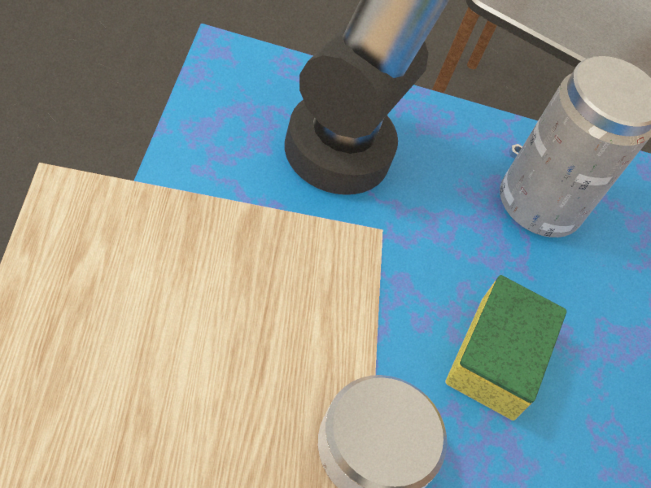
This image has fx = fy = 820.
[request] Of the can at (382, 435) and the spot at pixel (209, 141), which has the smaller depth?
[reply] The can at (382, 435) is closest.
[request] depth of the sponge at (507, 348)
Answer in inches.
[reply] Roughly 24.0 inches.
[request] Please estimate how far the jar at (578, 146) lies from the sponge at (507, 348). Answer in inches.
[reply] It's about 6.6 inches.
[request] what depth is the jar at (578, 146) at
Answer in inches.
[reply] The depth is 25.1 inches.
